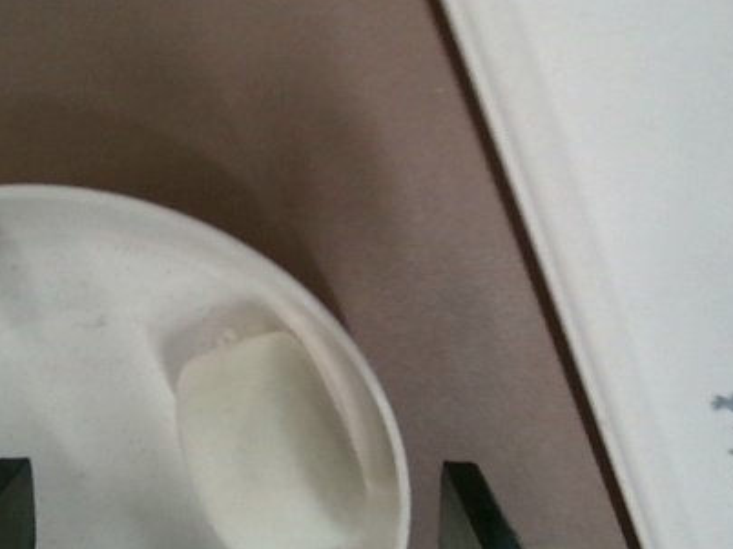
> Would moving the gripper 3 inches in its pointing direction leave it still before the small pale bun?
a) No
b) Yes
a) No
